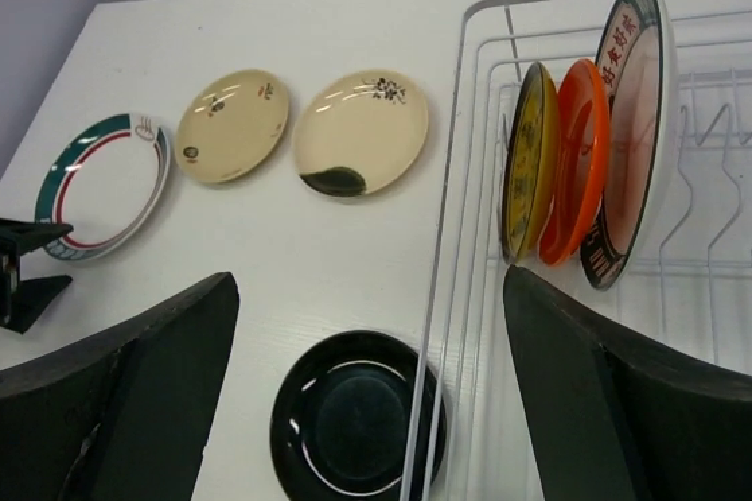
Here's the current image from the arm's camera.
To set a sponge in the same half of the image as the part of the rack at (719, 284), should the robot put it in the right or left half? Right
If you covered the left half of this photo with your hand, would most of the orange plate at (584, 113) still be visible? Yes
